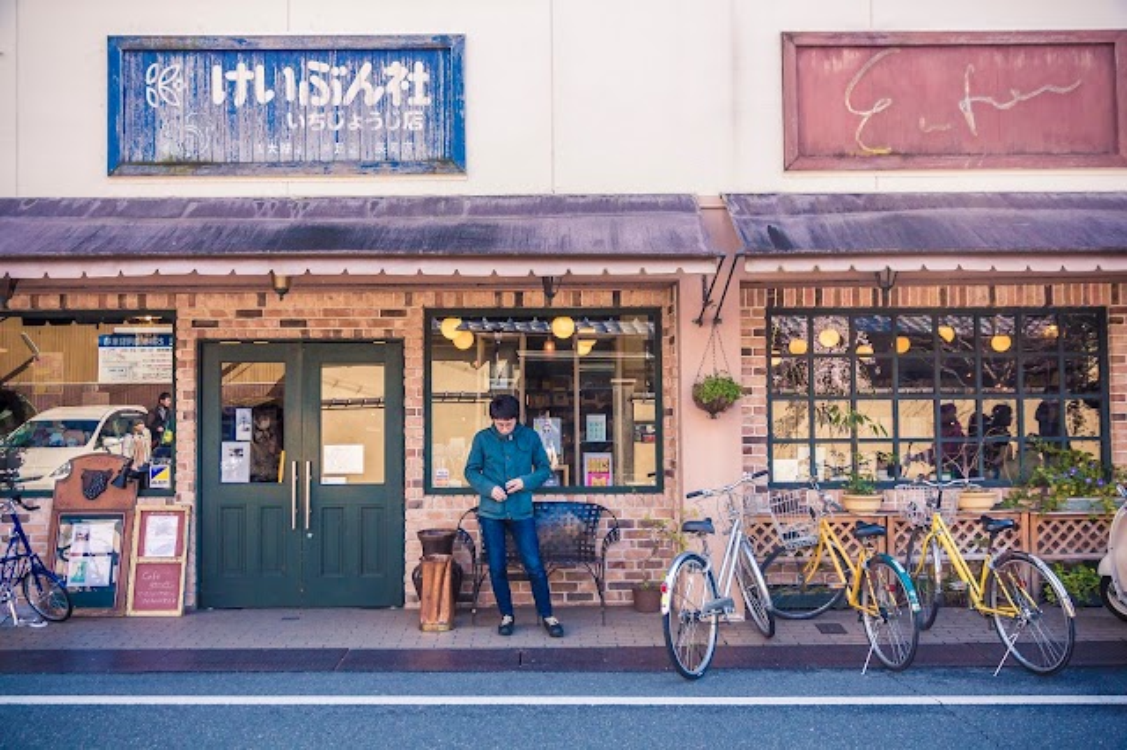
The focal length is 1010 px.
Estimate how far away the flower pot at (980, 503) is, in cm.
875.8
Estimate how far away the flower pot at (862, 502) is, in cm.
867.2
